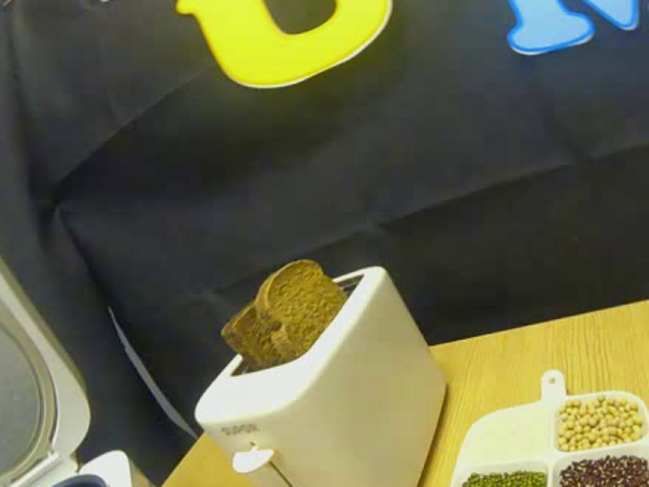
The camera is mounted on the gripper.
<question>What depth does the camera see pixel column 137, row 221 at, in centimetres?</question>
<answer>81 centimetres.</answer>
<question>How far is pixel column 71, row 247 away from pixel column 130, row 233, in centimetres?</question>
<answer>I'd say 16 centimetres.</answer>
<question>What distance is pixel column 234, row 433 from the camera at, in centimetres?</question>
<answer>30 centimetres from the camera.</answer>
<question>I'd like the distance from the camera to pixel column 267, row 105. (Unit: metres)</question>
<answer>The depth is 0.68 metres.</answer>
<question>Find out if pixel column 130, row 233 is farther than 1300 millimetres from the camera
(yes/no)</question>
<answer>no</answer>
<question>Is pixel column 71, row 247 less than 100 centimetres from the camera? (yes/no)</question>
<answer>yes</answer>
